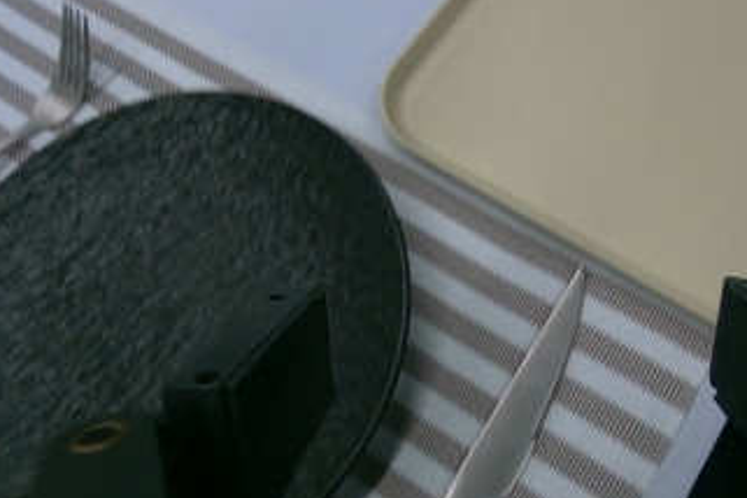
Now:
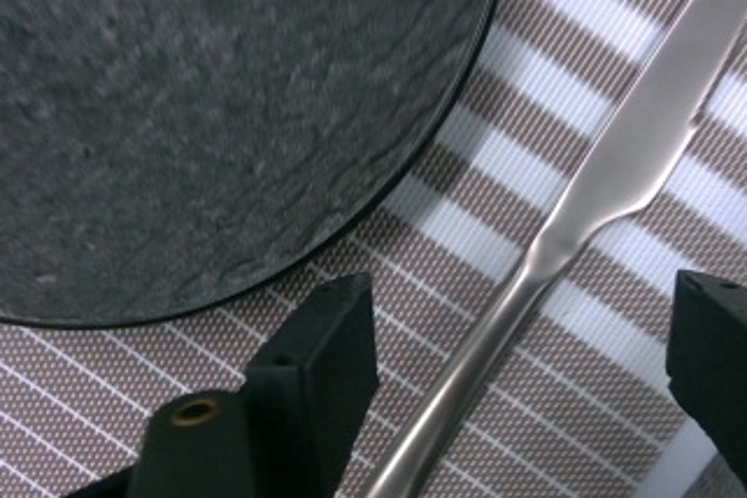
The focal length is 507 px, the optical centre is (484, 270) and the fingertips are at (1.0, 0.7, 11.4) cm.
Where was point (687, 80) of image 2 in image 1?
[527, 409]
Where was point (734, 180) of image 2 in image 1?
[566, 476]
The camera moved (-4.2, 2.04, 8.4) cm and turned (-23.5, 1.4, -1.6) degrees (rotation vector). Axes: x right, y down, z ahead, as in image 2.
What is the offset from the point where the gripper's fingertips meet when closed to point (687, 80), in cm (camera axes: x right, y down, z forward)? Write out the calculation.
Match in image 1: (527, 409)
Lens distortion: small
Corrected for the turn = (527, 409) rotated by (23.5, -1.4, 1.6) degrees = (513, 198)
Disparity in x = 513 - 687 = -174 px
Pixels from centre = 513 - 484 = 29 px
Depth = (focal length * move right - pixels from centre * move ahead) / disparity = (507 * (-4.2) - 29 * 8.4) / (-174) = (-2129.4 - 243.6) / (-174) = -2373 / (-174) = 13.6 cm
Right of the camera = (x - centre x) * depth / focal length = (687 - 484) * 13.6 / 507 = 5.4 cm
Down from the camera = (y - centre y) * depth / focal length = (80 - 270) * 13.6 / 507 = -5.1 cm
From the fingertips = (right, down, depth) - fingertips = (5.4, -5.1, 13.6) - (1.0, 0.7, 11.4) = (4.4, -5.8, 2.2) cm
If I closed now, would that point be between the fingertips? no
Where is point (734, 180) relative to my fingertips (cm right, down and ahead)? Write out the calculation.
Match in image 1: (566, 476)
Lens distortion: small
Corrected for the turn = (566, 476) rotated by (23.5, -1.4, 1.6) degrees = (545, 259)
Disparity in x = 545 - 734 = -189 px
Pixels from centre = 545 - 484 = 61 px
Depth = (focal length * move right - pixels from centre * move ahead) / disparity = (507 * (-4.2) - 61 * 8.4) / (-189) = (-2129.4 - 512.4) / (-189) = -2641.8 / (-189) = 14.0 cm
Right of the camera = (x - centre x) * depth / focal length = (734 - 484) * 14.0 / 507 = 6.9 cm
Down from the camera = (y - centre y) * depth / focal length = (180 - 270) * 14.0 / 507 = -2.5 cm
From the fingertips = (right, down, depth) - fingertips = (6.9, -2.5, 14.0) - (1.0, 0.7, 11.4) = (5.9, -3.2, 2.6) cm
If I closed now, would that point be between the fingertips? no
